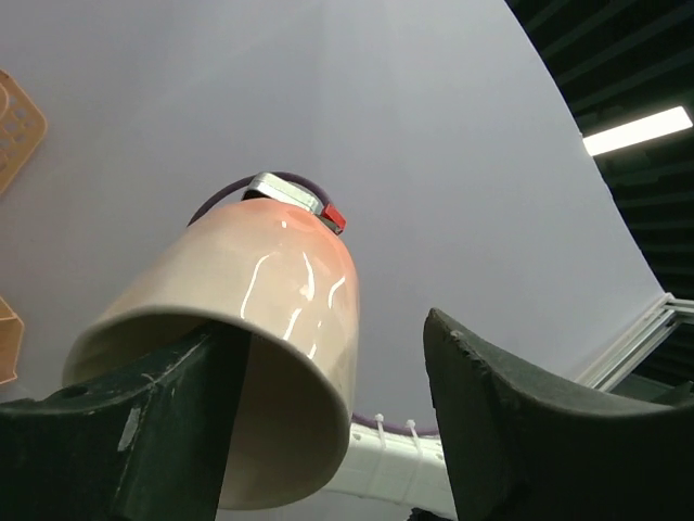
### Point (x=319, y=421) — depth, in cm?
15.3 centimeters

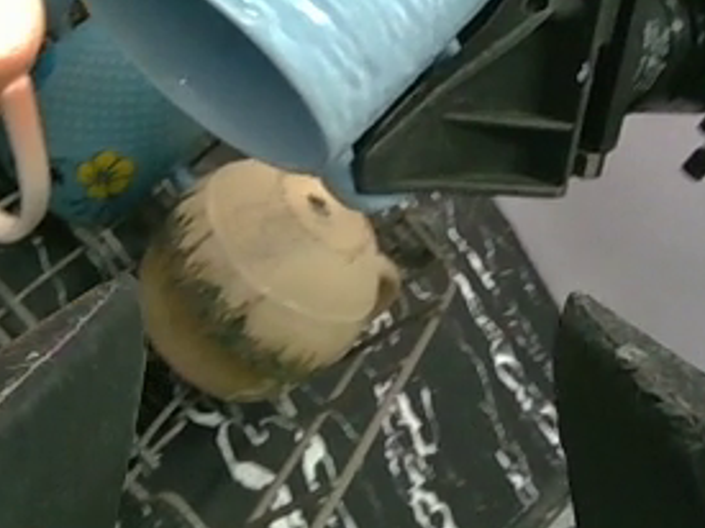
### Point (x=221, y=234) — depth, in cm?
41.5 centimeters

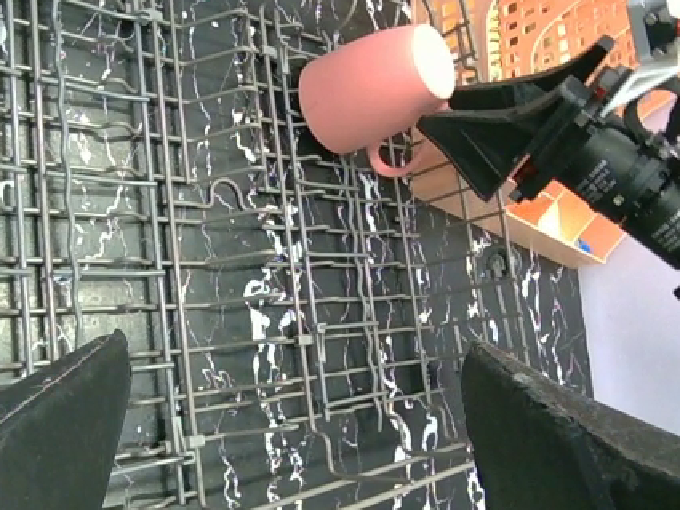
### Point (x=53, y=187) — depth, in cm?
36.3 centimeters

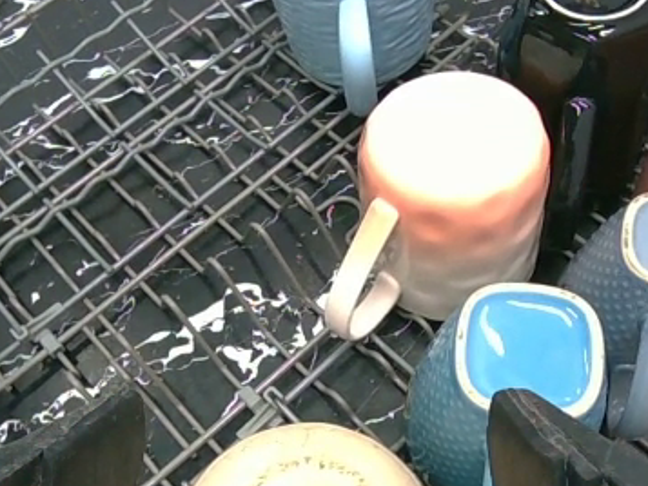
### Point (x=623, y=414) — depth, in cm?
28.1 centimeters

